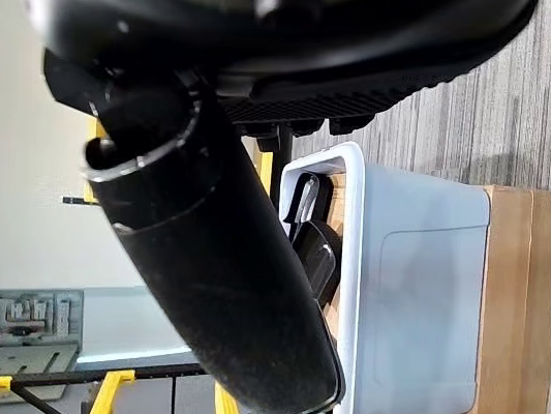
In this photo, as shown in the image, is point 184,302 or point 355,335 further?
point 355,335

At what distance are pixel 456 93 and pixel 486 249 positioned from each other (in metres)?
0.490

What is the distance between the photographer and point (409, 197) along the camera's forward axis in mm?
504

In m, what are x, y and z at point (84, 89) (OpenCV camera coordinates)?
(-0.034, -0.021, 0.053)

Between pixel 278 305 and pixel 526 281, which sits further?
pixel 526 281

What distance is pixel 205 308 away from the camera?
0.067 m

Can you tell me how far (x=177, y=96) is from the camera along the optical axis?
5.5cm

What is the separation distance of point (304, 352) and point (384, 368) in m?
0.493

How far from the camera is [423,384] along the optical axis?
1.733 feet

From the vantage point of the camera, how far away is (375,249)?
480 millimetres

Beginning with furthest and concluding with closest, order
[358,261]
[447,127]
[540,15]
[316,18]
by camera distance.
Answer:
[447,127], [540,15], [358,261], [316,18]

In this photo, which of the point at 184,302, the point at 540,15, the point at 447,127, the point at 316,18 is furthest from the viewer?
the point at 447,127

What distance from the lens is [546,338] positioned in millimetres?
595

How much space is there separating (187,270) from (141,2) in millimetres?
46

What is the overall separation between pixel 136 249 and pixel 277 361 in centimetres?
4.4

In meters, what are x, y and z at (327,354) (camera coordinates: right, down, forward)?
(0.015, 0.042, 0.090)

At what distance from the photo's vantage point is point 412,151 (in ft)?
3.337

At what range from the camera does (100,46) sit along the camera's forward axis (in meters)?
0.045

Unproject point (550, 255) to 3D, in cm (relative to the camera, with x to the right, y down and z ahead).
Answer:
(51.1, 8.9, 59.4)

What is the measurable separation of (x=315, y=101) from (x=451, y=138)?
36.94 inches

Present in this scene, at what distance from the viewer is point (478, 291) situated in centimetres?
56.0

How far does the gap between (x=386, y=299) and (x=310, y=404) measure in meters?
0.440

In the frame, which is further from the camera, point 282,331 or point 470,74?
point 470,74
